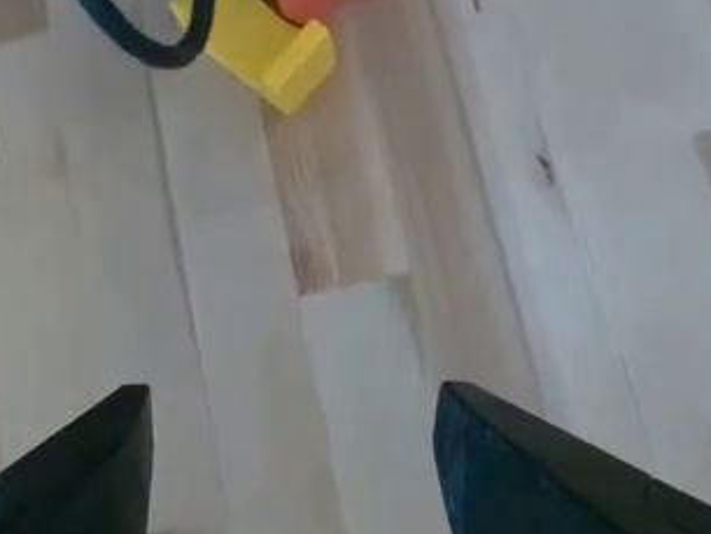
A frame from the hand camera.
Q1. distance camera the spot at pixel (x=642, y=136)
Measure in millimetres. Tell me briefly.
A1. I'd say 306 mm.

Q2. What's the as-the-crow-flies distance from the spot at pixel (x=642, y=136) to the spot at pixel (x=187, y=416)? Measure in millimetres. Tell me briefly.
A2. Looks like 202 mm.

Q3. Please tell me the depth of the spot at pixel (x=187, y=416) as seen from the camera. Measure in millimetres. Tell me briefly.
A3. I'd estimate 290 mm.

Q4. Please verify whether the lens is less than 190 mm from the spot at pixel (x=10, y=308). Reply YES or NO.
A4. NO

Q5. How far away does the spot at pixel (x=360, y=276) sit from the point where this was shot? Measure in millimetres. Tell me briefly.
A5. Close to 300 mm.

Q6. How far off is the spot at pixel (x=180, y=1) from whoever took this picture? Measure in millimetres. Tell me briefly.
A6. About 310 mm from the camera.

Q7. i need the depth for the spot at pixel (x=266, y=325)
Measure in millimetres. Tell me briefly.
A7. Maybe 297 mm.

